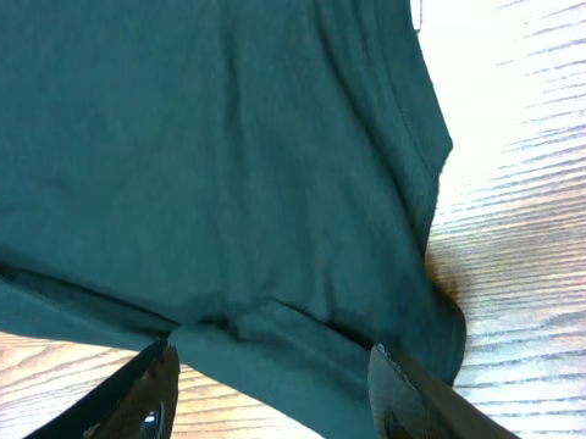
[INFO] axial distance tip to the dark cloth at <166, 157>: 20.7 cm.
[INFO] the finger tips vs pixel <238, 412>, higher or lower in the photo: Higher.
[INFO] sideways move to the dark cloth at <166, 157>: 7.8 cm to the left.
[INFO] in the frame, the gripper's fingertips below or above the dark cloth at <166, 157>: Below.
